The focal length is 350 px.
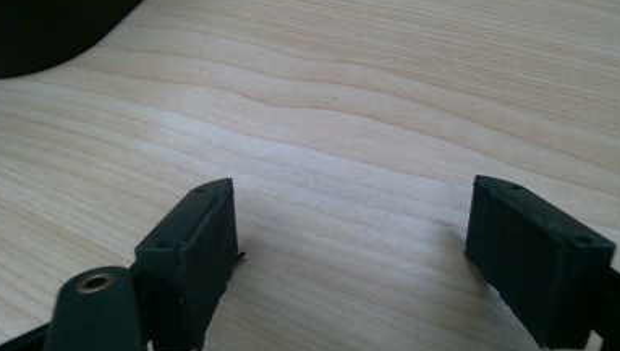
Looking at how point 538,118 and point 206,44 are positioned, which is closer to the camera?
point 538,118

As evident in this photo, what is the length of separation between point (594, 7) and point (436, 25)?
0.250 ft

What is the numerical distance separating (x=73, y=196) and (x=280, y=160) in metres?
0.069

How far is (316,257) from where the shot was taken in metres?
0.105

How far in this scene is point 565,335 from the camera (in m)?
0.063

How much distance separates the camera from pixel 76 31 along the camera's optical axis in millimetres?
144

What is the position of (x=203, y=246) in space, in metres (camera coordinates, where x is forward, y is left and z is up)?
(0.069, 0.021, -0.014)

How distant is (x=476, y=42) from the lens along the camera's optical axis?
14.7cm

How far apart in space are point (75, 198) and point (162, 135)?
0.034 m

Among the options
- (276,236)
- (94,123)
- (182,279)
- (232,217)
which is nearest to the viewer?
(182,279)

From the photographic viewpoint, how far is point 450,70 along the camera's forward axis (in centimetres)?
14.0

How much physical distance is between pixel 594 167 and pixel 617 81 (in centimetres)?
4.6

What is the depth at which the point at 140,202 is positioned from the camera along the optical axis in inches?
4.54

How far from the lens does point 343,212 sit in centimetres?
11.1

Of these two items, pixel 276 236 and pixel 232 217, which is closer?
pixel 232 217

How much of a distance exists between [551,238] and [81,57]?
0.176 m

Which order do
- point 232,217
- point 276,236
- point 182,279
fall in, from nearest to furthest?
point 182,279, point 232,217, point 276,236

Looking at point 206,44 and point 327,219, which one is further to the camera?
point 206,44

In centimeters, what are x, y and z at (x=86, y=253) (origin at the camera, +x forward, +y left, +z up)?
(10.8, 6.7, -2.3)

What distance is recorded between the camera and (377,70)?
0.141m

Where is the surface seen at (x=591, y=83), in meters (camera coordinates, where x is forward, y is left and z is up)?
(0.134, -0.111, 0.036)

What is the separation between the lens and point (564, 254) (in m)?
0.059

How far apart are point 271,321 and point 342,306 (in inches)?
0.78
